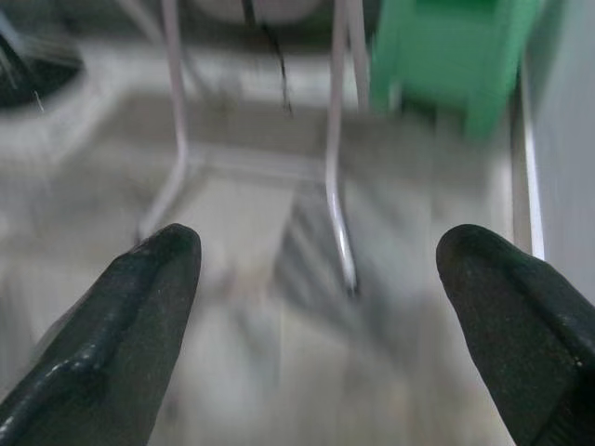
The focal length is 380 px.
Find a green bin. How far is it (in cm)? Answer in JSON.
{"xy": [445, 57], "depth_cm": 84.2}
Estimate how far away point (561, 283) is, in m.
0.068
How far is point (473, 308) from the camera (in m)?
0.085
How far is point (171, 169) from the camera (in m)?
1.023
